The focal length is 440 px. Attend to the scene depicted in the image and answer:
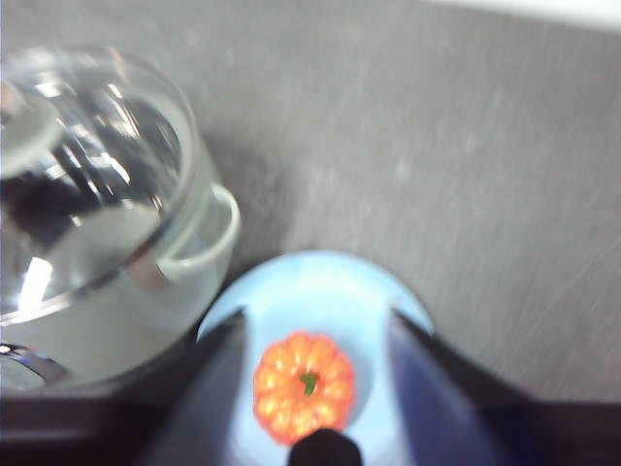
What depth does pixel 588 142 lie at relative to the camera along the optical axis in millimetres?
486

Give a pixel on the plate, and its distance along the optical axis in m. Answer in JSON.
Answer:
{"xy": [320, 291], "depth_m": 0.394}

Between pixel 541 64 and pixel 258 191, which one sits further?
pixel 541 64

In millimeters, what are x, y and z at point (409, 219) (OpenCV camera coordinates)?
(92, -12, 440)

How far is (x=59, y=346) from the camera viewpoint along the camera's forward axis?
28.0 cm

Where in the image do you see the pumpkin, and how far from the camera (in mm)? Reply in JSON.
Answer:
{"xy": [303, 385], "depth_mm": 300}

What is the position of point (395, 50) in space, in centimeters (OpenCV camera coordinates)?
(10.3, -24.1, 58.5)

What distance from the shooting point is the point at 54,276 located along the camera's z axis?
1.277 ft

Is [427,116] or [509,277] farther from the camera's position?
[427,116]

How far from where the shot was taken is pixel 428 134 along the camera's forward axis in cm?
50.2

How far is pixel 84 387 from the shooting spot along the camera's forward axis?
0.36m

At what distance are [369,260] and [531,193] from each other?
7.31 inches

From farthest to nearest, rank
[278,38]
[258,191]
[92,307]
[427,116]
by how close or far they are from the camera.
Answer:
[278,38]
[427,116]
[258,191]
[92,307]

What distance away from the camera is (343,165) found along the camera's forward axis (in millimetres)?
482

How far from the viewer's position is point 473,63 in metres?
0.56

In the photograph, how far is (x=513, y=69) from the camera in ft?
1.82

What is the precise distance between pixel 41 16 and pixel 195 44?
259mm

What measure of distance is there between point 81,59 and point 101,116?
0.04m

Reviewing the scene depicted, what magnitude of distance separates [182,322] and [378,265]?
183mm
